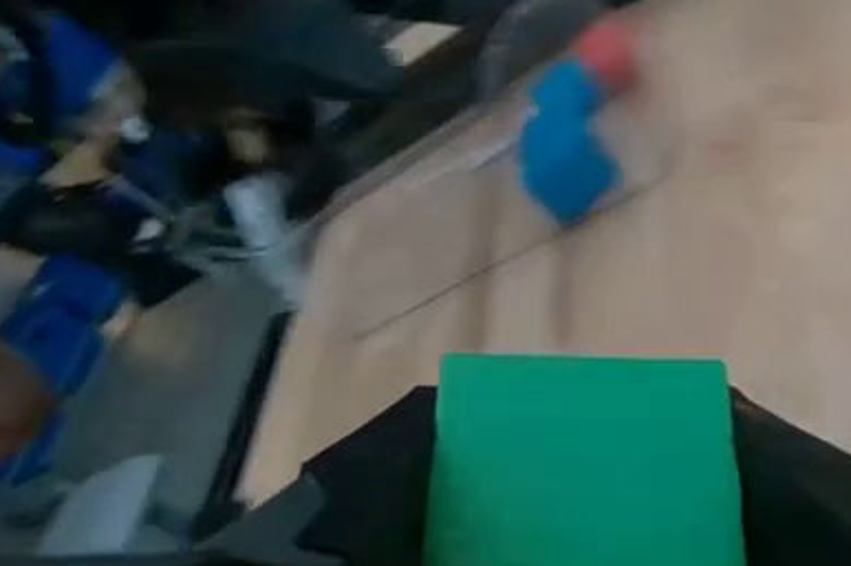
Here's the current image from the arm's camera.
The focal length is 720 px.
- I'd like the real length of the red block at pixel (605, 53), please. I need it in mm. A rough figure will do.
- 36 millimetres
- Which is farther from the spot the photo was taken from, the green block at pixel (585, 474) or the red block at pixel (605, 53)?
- The red block
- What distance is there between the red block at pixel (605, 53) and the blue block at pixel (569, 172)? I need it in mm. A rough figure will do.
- 74 millimetres
